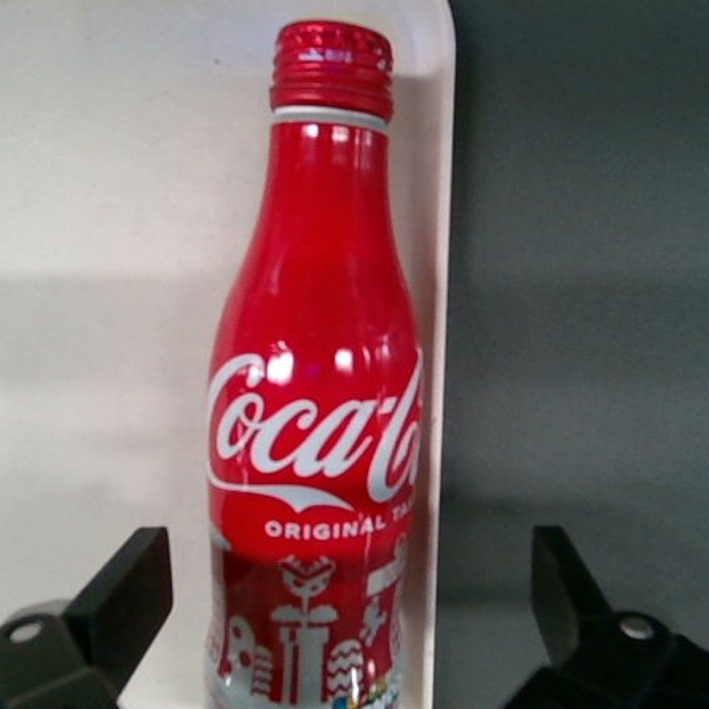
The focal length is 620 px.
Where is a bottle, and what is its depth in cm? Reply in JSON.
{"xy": [317, 354], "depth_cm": 13.2}
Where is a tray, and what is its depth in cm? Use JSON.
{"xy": [69, 118], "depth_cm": 17.0}
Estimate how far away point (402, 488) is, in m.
0.147
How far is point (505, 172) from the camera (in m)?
0.174
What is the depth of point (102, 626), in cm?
10.8
